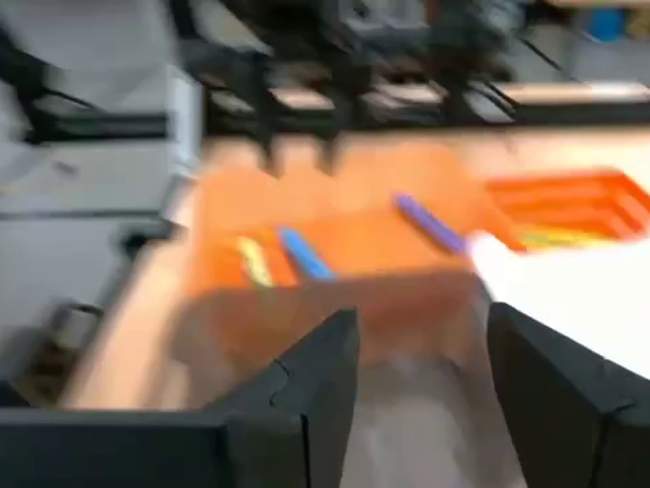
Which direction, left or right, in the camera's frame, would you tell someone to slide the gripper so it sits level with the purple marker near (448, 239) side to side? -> right
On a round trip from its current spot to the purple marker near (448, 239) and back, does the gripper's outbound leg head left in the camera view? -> no
